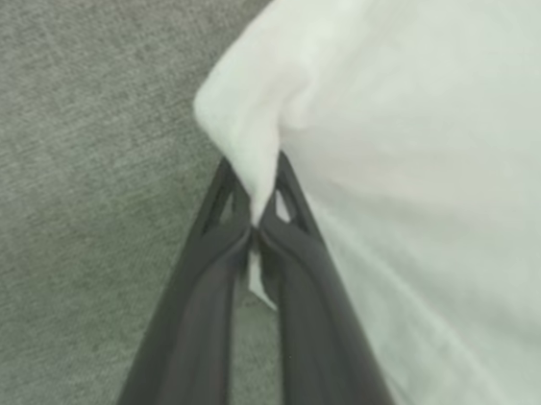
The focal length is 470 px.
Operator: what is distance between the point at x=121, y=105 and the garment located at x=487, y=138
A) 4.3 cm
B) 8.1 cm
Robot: B
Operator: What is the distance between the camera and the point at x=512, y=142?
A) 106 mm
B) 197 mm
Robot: A
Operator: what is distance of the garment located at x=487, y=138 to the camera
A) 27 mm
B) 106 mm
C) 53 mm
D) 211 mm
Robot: B
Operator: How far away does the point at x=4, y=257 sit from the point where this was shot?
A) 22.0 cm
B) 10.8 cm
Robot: B
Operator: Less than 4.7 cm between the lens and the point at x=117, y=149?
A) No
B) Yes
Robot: A
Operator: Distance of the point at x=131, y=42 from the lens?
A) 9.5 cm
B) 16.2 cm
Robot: A
